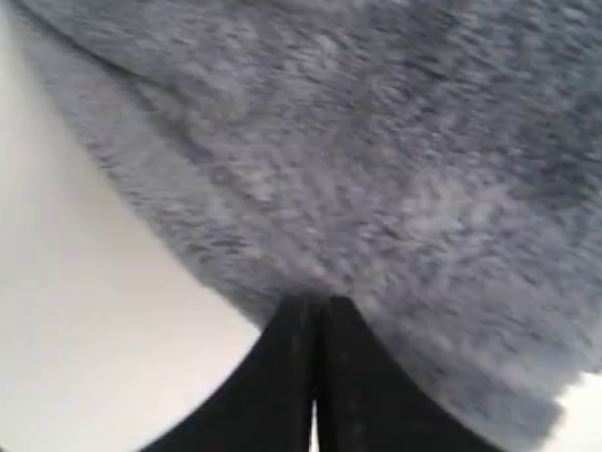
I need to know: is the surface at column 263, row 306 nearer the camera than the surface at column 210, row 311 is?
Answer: Yep.
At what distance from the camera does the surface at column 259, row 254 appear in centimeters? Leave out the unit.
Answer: 13.5
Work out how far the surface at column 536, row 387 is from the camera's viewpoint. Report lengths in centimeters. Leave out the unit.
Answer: 13.2
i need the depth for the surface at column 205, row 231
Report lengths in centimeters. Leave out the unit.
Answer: 14.0
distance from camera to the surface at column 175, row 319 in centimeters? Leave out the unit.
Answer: 22.0
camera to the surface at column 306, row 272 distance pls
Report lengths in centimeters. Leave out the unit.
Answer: 13.2
